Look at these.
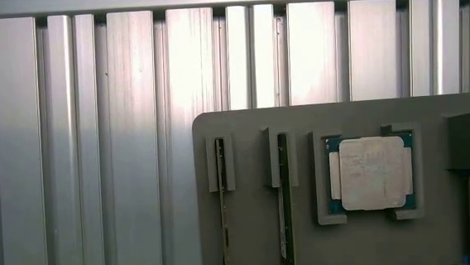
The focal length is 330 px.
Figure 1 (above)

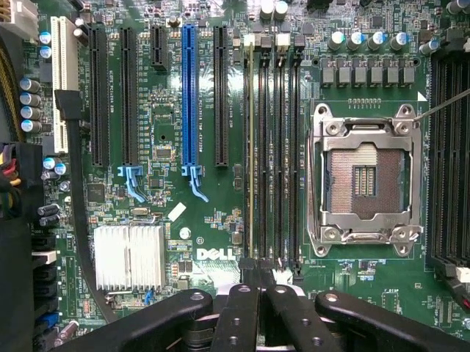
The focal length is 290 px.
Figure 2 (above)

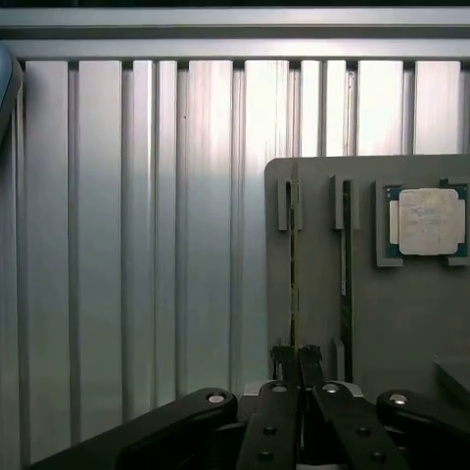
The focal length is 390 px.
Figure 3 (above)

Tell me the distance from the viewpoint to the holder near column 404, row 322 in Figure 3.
0.26 meters.
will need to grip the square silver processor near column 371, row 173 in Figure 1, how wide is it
0.04 meters.
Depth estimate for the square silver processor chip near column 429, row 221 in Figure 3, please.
0.25 meters.
